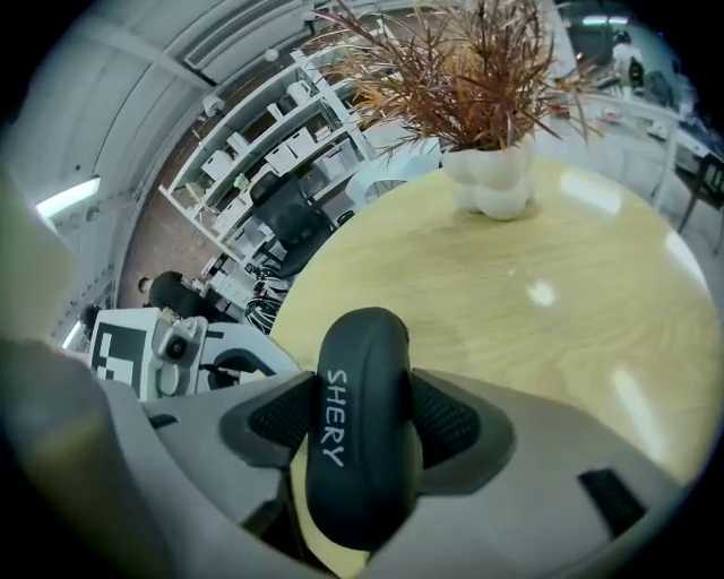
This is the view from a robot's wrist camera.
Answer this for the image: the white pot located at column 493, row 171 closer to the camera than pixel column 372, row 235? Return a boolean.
True
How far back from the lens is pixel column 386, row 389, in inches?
Approximately 3.0 in.
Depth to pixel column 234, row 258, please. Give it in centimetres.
That's 181.9 cm.
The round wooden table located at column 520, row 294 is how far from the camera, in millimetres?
Estimated at 107 mm.
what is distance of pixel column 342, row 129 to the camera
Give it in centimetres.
Depth: 134.9 cm.
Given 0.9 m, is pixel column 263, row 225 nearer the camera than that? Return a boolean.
False
